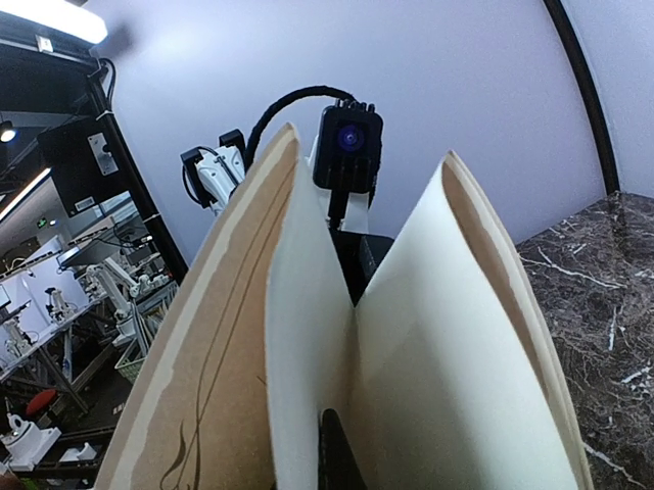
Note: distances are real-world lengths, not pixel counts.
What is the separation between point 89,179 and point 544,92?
1.08 meters

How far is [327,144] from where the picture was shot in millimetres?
196

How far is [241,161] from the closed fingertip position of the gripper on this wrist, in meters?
0.41

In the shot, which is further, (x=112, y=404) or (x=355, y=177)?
(x=112, y=404)

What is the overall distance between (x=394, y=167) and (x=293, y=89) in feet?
0.81

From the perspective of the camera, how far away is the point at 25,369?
2259 mm

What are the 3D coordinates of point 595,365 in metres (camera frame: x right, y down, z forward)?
(0.319, 0.138, 0.299)

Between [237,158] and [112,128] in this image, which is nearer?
[237,158]

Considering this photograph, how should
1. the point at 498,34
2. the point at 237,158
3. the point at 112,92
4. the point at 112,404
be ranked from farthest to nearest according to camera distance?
1. the point at 112,404
2. the point at 112,92
3. the point at 498,34
4. the point at 237,158

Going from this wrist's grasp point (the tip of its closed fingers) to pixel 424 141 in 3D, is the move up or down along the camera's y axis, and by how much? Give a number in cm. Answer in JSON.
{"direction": "up", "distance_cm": 25.7}

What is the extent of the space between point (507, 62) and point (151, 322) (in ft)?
3.45

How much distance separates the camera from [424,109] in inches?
24.77

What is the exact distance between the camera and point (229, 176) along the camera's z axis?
433 millimetres

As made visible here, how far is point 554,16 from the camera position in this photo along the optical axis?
21.64 inches

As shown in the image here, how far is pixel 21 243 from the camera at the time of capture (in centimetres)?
368.0

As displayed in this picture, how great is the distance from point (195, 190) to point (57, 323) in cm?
357.3

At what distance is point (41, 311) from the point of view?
2.76 meters

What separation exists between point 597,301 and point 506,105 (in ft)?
1.45

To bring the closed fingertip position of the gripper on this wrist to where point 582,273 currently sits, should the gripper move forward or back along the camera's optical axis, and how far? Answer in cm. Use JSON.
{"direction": "forward", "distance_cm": 35.9}

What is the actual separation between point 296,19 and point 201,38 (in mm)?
194

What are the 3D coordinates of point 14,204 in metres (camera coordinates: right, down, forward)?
(-4.244, -0.579, 3.617)

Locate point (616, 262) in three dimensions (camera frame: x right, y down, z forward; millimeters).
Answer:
(479, 27, 420)

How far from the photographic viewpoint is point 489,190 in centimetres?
66.7

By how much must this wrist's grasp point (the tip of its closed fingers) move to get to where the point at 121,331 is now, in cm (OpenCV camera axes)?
(-73.5, 26.7, 105.1)

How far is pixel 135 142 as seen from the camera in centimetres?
65.2

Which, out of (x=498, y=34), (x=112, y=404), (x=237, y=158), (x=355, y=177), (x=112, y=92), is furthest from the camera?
(x=112, y=404)

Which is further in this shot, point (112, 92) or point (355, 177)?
point (112, 92)
